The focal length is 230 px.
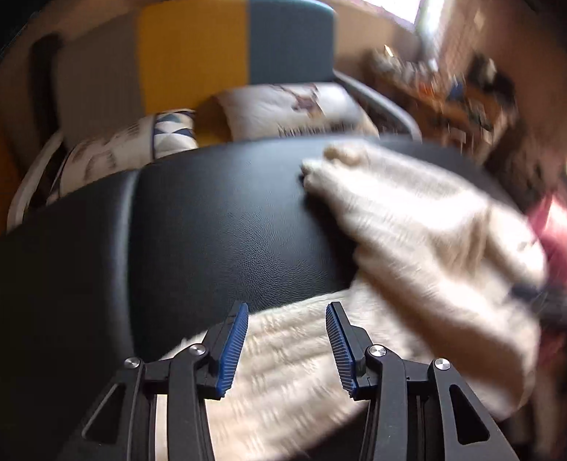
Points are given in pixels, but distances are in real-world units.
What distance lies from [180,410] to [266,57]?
35.93 inches

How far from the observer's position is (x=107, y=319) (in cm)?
16.6

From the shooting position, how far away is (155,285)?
0.198 m

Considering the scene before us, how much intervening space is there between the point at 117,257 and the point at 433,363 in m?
0.289

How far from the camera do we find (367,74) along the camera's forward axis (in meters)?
1.007

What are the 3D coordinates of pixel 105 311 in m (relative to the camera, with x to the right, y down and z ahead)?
(-0.187, 0.080, 0.171)

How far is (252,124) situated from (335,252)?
1.652 ft

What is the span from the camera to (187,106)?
67.0 cm

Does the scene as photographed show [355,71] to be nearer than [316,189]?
No

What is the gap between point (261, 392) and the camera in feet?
0.434

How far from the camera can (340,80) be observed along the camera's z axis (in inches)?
29.84

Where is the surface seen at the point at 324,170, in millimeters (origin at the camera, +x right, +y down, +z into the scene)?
(53, -77, 280)

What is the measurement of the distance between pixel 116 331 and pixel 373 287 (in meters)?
0.253

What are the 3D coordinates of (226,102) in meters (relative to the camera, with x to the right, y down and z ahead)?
(-0.185, -0.417, 0.636)

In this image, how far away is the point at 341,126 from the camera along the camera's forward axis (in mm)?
673

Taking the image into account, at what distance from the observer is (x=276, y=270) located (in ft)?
0.733

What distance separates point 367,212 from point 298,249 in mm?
83

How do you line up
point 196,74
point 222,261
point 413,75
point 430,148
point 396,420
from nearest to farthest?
point 396,420 → point 222,261 → point 430,148 → point 196,74 → point 413,75

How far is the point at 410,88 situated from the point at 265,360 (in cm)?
131.1

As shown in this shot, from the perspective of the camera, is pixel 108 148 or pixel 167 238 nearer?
pixel 167 238

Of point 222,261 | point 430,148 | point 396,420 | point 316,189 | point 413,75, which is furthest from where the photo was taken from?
point 413,75

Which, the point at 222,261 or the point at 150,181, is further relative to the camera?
the point at 150,181

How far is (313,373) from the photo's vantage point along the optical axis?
0.470 feet
